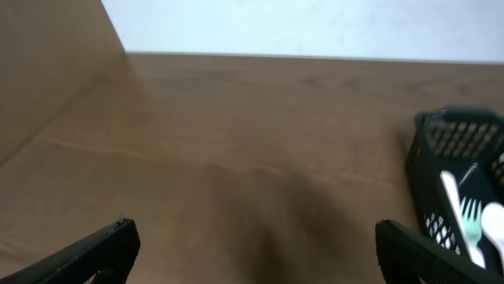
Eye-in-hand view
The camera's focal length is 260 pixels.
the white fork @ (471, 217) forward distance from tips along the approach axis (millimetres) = 171
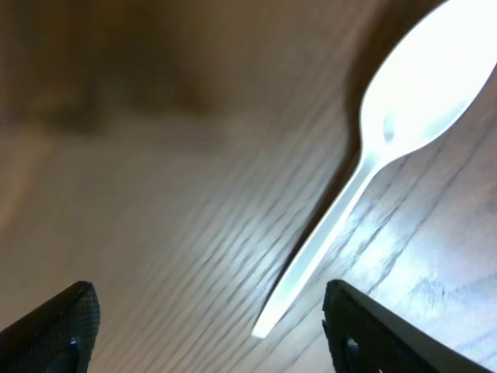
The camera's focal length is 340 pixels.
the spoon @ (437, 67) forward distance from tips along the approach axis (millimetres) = 57
